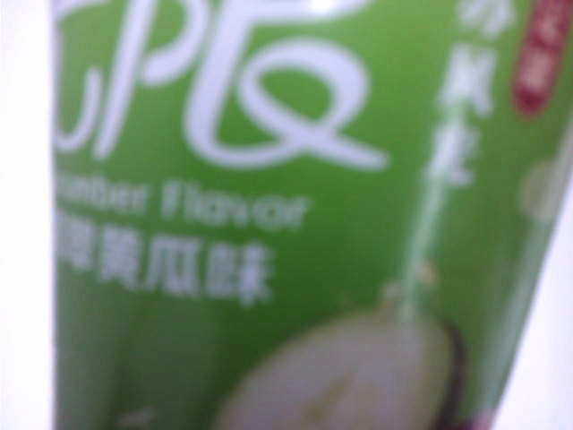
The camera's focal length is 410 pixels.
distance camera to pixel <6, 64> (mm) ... 325
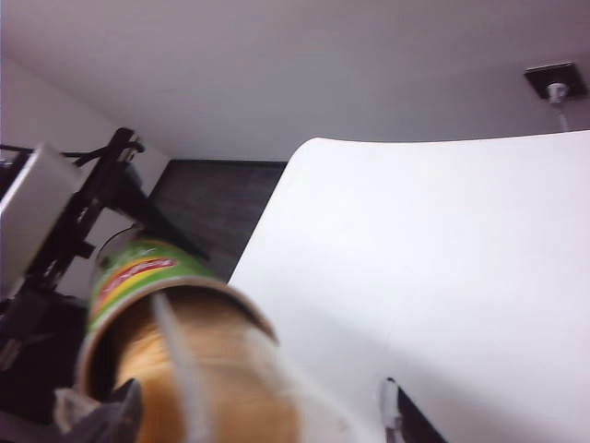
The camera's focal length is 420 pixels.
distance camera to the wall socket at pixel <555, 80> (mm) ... 808
